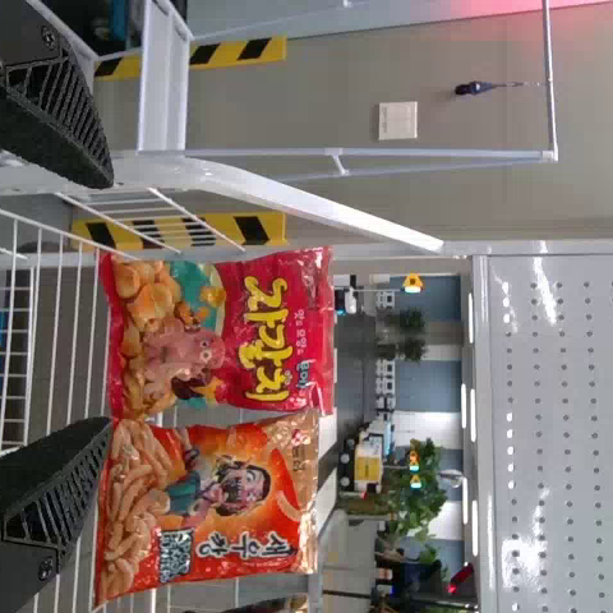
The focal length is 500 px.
Query: Measure the width of the snack bag at (201, 503) from the image. Answer in centimetres.
Result: 20.2 cm
Query: Where along the depth axis is the snack bag at (201, 503), counting from the camera, in centimetres?
Result: 45.7 cm
